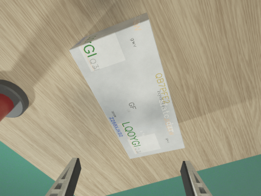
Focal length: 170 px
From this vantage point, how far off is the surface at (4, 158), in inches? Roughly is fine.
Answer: 63in
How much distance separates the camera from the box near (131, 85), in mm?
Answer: 265mm
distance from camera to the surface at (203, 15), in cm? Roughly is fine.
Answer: 27cm
